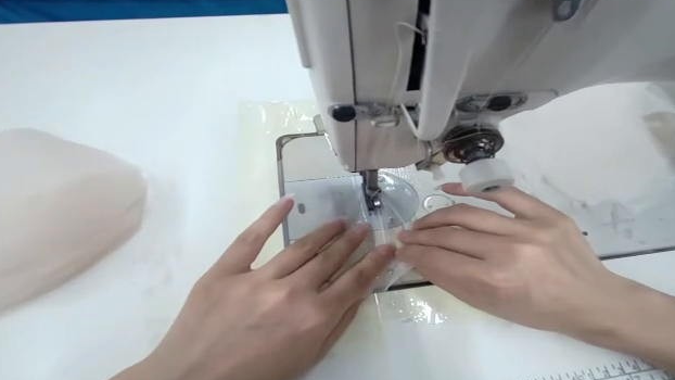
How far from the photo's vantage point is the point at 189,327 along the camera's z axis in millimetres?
166

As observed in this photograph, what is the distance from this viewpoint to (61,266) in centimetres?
23.2

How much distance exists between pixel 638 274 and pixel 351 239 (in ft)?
0.684

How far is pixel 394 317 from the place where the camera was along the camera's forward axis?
0.206 m

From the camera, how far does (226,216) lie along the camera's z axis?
0.267 metres

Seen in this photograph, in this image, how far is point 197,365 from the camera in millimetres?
155

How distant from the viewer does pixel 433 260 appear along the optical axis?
0.179 m

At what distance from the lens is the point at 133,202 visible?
26.9 centimetres

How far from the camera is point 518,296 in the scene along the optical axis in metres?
0.145

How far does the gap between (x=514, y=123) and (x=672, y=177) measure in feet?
0.476

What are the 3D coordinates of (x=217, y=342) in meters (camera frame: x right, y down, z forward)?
(-0.054, 0.092, 0.158)

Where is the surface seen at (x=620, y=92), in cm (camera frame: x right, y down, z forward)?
(26.1, -12.0, 29.9)

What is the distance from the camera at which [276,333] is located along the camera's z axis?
0.157 m

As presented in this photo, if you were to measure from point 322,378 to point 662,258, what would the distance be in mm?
261

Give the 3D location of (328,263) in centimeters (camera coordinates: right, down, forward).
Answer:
(-0.5, 5.7, 20.1)
